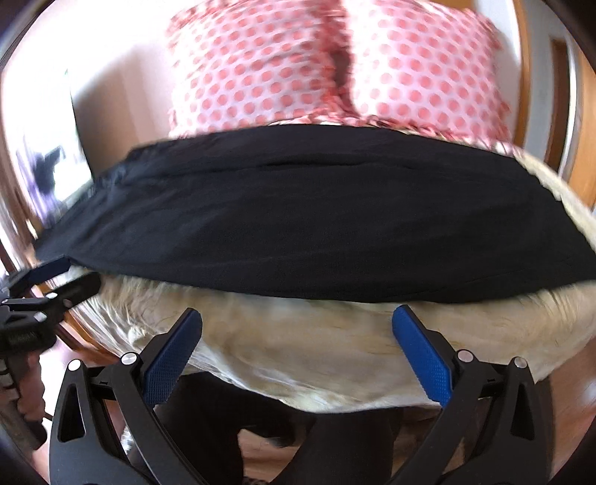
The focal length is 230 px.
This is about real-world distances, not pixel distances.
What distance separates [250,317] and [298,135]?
0.843 ft

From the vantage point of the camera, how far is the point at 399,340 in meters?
0.097

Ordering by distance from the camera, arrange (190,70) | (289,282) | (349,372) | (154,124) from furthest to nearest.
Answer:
(154,124), (190,70), (289,282), (349,372)

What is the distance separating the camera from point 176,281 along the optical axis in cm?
14.0

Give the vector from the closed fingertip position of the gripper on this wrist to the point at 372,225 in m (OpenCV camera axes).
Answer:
(0.052, -0.049, 0.030)

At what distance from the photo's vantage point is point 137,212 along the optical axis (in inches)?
9.16

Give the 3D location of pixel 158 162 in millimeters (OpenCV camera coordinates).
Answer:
(-239, -138, 324)

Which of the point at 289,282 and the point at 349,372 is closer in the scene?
the point at 349,372

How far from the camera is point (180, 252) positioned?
0.165m

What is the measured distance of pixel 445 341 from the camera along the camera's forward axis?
73mm

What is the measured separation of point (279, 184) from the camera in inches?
8.83

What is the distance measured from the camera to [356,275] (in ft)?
0.411

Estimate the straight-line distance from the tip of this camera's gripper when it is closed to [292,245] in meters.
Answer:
0.044

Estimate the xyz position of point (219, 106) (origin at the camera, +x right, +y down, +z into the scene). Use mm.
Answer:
(-188, -328, 460)

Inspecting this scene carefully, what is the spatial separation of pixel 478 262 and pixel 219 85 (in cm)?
59.0

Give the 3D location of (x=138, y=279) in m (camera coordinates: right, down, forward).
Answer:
(-0.128, 0.029, 0.151)

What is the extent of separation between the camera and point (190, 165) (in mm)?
270

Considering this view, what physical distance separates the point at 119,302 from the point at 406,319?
0.198 metres

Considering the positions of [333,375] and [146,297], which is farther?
[146,297]

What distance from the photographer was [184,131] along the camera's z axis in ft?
1.722

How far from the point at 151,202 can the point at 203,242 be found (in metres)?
0.143

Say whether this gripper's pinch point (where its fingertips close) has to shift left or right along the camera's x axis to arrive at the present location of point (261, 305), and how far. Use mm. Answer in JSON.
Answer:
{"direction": "left", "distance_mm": 22}

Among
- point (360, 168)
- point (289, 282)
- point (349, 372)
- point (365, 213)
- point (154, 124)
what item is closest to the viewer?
point (349, 372)

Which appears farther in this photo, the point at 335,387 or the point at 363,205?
the point at 363,205

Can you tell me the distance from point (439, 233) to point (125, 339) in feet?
0.887

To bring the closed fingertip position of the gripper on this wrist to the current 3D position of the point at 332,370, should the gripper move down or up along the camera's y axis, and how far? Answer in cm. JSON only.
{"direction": "down", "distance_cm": 3.0}

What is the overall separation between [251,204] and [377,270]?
128 mm
